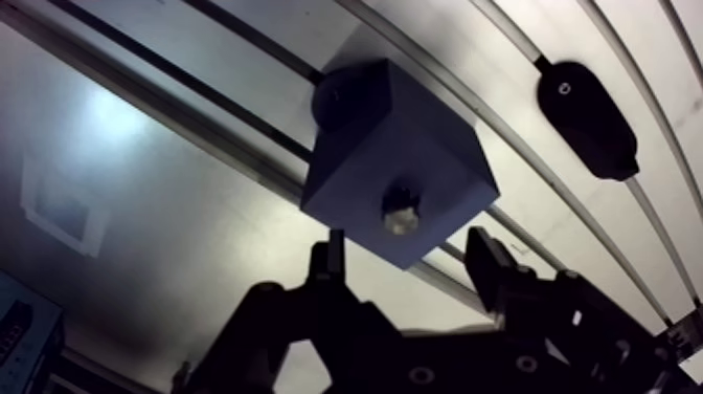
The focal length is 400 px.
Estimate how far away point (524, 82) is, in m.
0.222
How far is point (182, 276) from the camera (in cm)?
34.7
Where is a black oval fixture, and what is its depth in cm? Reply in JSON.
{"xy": [586, 118], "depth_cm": 21.8}
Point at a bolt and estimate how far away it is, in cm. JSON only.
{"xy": [401, 213], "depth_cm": 18.8}
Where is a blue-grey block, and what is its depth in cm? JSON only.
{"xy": [389, 147], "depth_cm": 18.1}
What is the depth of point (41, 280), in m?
0.388
